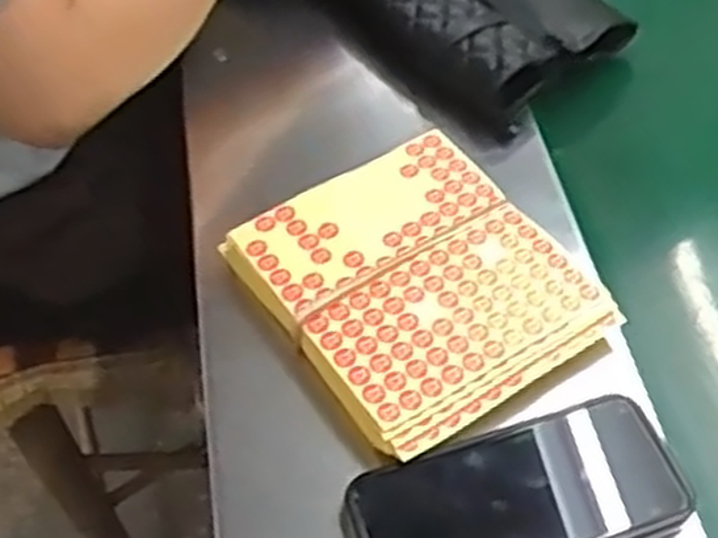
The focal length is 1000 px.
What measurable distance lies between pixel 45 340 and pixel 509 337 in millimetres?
475

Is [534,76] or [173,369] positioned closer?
[534,76]

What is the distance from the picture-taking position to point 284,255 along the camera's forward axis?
0.597 metres

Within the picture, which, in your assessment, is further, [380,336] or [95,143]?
[95,143]

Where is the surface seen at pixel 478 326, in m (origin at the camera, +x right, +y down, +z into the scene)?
(0.067, 0.032, 0.558)

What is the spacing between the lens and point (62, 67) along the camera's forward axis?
2.189 feet

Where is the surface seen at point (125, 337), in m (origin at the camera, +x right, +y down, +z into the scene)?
(-0.198, 0.059, 0.858)

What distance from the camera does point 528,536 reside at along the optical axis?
489mm

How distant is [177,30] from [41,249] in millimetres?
213

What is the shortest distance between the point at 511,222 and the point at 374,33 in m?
0.213

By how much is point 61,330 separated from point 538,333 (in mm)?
458

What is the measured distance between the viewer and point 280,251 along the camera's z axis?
59.9 centimetres

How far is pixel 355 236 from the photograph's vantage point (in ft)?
1.974

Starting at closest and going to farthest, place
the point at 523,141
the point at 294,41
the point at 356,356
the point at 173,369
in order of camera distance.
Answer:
the point at 356,356, the point at 523,141, the point at 294,41, the point at 173,369

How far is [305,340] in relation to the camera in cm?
56.6

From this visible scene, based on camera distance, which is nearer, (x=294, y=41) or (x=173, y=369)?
(x=294, y=41)

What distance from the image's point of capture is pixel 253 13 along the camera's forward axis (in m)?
0.742

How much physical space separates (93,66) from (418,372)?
31.7 cm

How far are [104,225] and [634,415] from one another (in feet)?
1.408

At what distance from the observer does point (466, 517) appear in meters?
0.497

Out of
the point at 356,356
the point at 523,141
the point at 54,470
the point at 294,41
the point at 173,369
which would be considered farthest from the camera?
the point at 54,470

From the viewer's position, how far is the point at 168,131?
0.710 m

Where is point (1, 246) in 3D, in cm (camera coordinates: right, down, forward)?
(-27.5, -1.8, 78.2)
